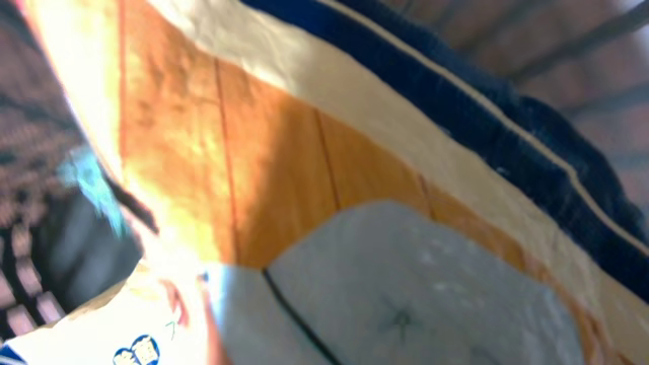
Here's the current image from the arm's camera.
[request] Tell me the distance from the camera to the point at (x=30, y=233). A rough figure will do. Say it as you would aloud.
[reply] two hundred forty-seven millimetres
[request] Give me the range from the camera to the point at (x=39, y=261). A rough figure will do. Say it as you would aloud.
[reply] two hundred fifty-one millimetres
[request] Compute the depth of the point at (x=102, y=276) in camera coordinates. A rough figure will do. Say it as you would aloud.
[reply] two hundred sixty-five millimetres
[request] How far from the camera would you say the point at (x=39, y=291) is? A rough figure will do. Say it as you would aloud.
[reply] two hundred forty-one millimetres
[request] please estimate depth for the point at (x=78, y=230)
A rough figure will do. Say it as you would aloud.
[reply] two hundred sixty-two millimetres
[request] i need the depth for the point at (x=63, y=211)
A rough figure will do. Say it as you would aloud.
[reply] two hundred fifty-seven millimetres
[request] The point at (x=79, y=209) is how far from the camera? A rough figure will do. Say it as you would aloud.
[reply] two hundred fifty-nine millimetres
